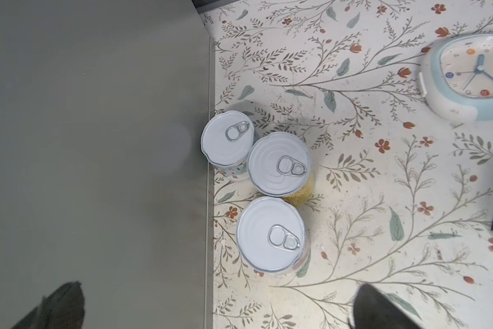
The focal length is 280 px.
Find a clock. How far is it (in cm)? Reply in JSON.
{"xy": [478, 75], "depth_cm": 31.7}
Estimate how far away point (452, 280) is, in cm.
27.8
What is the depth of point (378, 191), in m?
0.334
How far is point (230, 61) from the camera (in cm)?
50.2
